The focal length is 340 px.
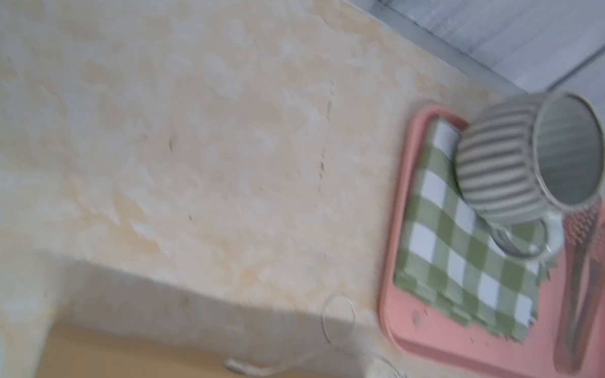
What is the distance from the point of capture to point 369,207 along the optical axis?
1.027 feet

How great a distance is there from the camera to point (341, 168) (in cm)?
30.7

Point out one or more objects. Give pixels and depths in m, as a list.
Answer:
- striped mug (508, 166): 0.322 m
- checked cloth (457, 251): 0.330 m

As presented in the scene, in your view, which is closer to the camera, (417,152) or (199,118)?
(199,118)

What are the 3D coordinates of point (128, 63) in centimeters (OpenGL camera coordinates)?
(-12.5, 8.4, -24.1)

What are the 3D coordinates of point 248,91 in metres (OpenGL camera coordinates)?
(-0.045, 0.071, -0.281)

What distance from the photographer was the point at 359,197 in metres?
0.31

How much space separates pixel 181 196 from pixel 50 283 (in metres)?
0.10

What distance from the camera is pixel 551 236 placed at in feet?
1.20

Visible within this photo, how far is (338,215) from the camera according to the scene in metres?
0.30

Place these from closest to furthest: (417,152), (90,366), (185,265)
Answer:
(90,366) < (185,265) < (417,152)

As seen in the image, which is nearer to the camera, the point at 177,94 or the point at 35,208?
the point at 35,208

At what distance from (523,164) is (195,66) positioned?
0.27 metres

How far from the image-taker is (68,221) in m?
0.20

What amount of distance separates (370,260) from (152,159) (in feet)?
0.64

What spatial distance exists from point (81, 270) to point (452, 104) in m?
0.37

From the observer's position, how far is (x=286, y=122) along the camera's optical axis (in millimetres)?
292

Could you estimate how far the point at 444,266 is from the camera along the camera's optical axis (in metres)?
0.32
